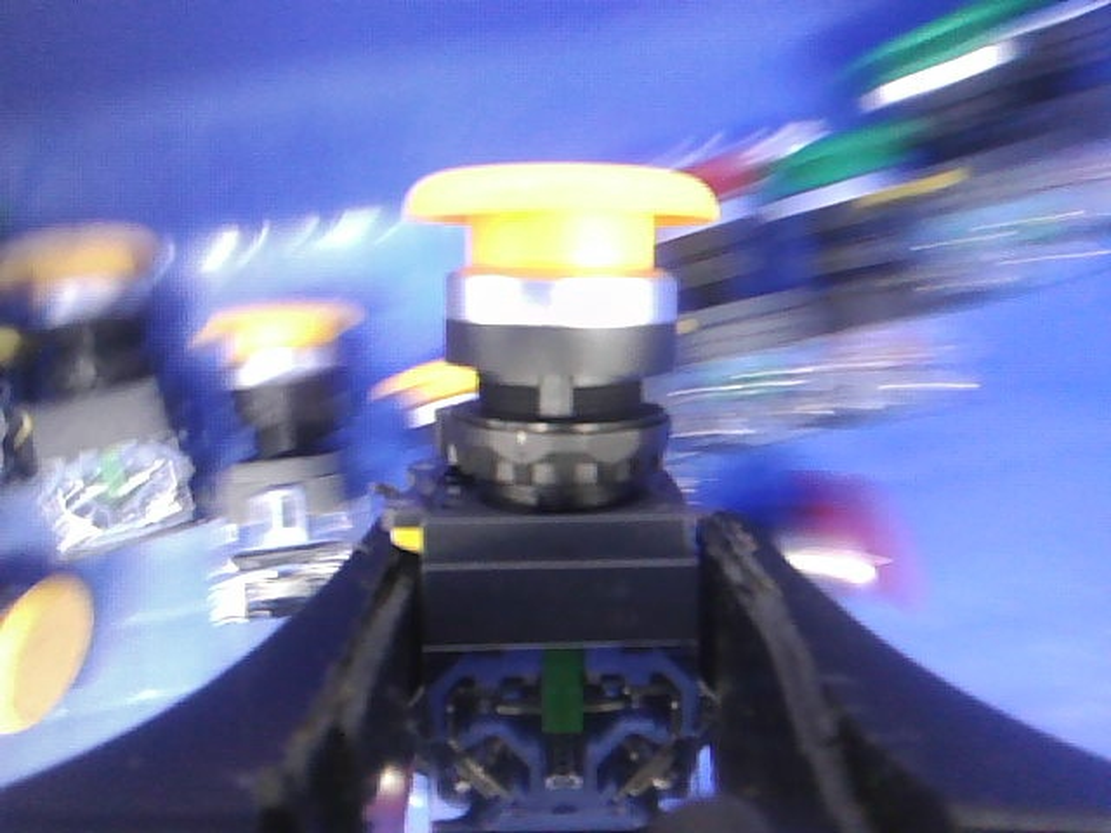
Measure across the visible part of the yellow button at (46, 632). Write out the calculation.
Actual span ≈ 3.8 cm
Edge pixels: (46, 578), (46, 715)
Span in pixels = 715 − 578 = 137 px
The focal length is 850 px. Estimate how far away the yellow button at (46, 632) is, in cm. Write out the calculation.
Distance from the camera = focal length × actual span ÷ span in pixels = 850 × 3.8 ÷ 137 = 23.6 cm
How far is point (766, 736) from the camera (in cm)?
8.3
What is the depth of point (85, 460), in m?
0.22
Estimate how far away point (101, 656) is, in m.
0.24
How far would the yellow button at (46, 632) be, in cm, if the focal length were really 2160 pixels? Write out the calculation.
Distance from the camera = focal length × actual span ÷ span in pixels = 2160 × 3.8 ÷ 137 = 59.9 cm
